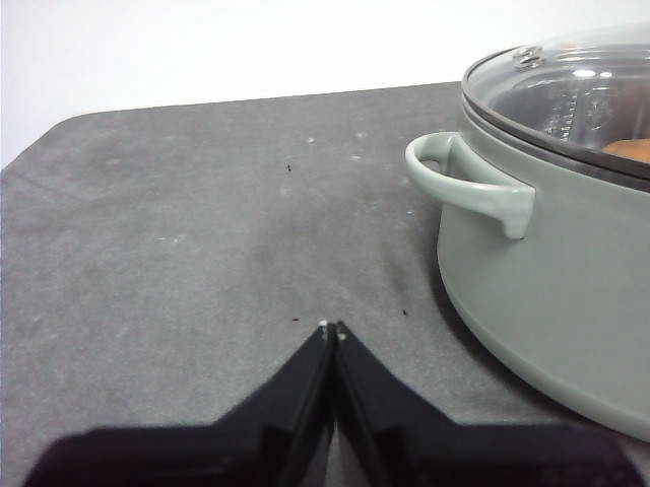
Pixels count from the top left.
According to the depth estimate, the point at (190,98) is 0.739 m from the camera.
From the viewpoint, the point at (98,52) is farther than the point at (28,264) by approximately 0.306 m.
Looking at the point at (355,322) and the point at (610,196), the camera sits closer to the point at (610,196).
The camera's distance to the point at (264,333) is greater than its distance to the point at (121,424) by 0.051 m.
